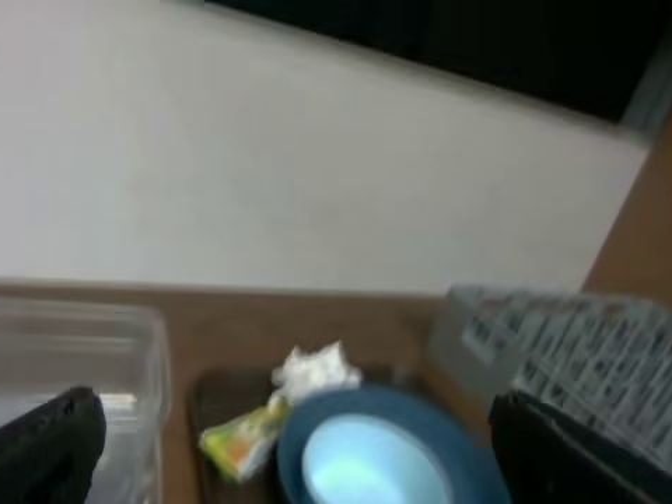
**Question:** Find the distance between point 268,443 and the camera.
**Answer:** Approx. 41.6 centimetres

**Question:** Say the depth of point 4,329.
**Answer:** Approx. 34.6 centimetres

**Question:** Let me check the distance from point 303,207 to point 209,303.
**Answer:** Approx. 19.8 centimetres

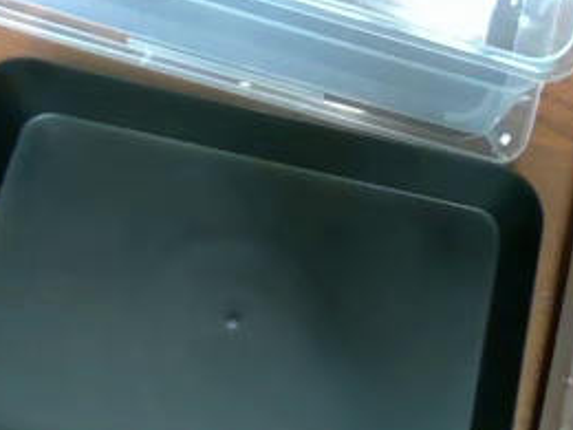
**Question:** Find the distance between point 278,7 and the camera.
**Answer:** Approx. 30.5 centimetres

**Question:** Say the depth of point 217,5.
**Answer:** Approx. 32.4 centimetres

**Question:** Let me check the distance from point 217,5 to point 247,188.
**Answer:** Approx. 9.0 centimetres

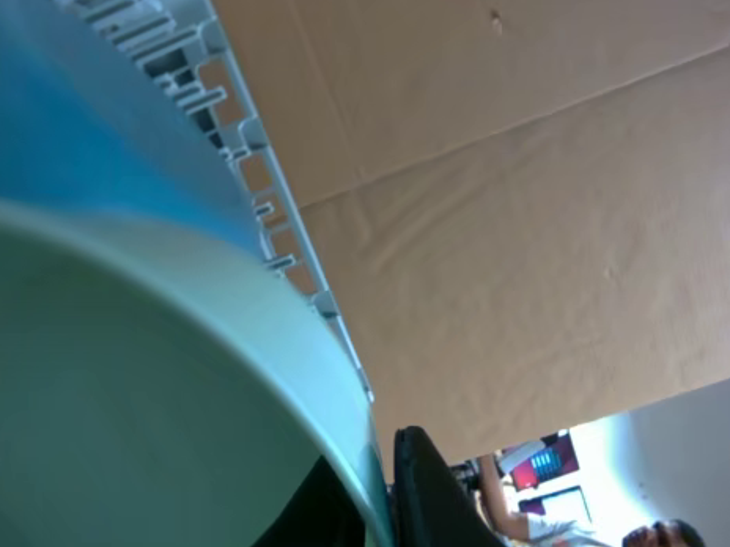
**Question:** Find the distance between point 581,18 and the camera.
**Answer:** Approx. 53.6 centimetres

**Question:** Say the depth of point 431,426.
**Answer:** Approx. 69.7 centimetres

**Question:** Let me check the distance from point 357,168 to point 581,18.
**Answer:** Approx. 29.0 centimetres

